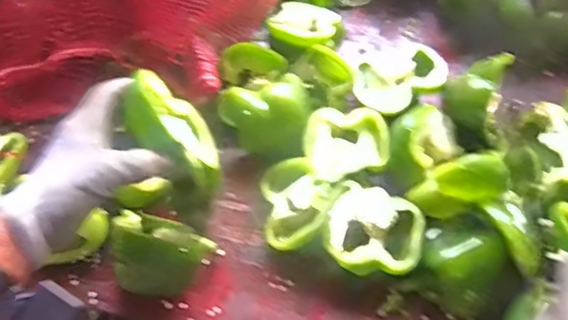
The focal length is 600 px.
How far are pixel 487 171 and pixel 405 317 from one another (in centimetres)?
14.5

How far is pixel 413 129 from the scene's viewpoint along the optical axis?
22.76 inches

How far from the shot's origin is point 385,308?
1.817ft

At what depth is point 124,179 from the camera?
405mm

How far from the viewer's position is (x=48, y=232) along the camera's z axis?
1.241 ft

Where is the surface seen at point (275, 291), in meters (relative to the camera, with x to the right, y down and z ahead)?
(-0.010, 0.115, 0.551)

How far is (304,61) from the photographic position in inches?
25.14

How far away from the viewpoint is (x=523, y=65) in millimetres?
754

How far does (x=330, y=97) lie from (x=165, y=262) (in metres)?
0.25

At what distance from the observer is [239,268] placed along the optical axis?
0.56 metres

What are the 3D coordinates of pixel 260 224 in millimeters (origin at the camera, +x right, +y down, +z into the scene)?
(-25, 60, 591)

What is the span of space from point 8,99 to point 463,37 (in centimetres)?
54.3

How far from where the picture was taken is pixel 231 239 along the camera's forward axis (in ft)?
1.87

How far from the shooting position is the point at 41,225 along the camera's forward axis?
14.69 inches

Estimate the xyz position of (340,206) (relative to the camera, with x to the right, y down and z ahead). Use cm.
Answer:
(4.9, 4.1, 56.7)
